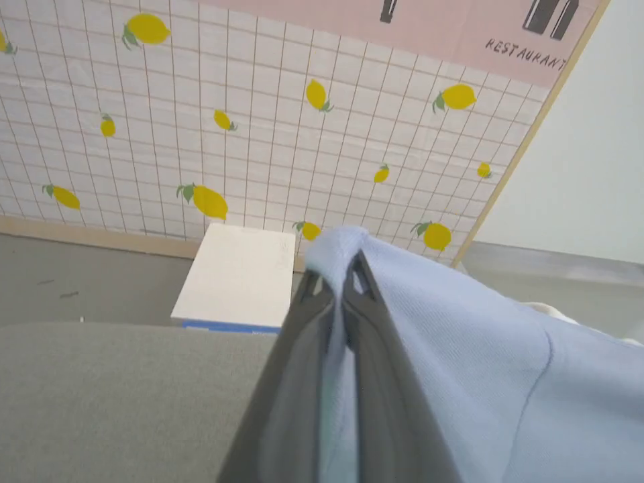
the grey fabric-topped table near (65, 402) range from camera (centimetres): 29
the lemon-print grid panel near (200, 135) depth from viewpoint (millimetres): 684
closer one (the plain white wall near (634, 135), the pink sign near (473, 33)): pink sign
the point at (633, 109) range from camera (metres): 0.85
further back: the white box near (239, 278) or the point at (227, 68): white box near (239, 278)
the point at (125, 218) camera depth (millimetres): 820
